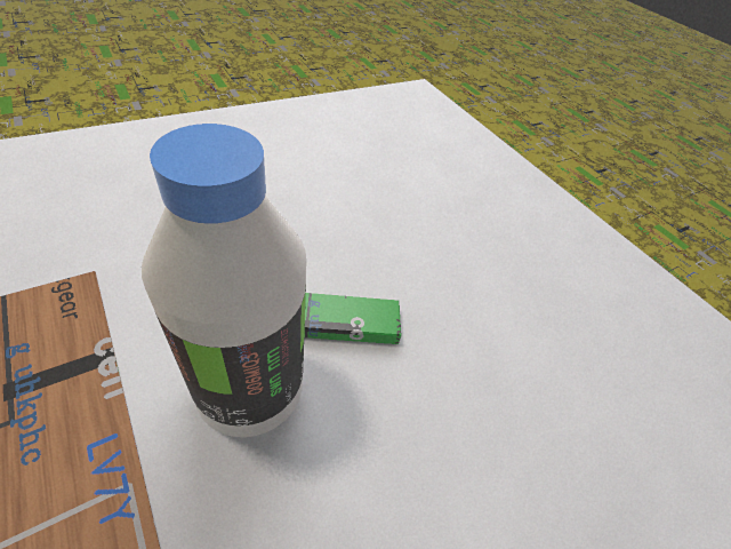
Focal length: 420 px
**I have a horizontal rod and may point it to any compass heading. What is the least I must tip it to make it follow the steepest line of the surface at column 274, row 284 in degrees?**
62

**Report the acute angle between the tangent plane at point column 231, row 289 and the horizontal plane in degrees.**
62

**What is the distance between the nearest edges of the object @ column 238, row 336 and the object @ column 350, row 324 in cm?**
0.4

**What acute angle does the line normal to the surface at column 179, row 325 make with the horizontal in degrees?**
0

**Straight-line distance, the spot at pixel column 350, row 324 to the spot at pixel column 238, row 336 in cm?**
11.1

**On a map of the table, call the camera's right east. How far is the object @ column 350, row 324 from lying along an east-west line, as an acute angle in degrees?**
0

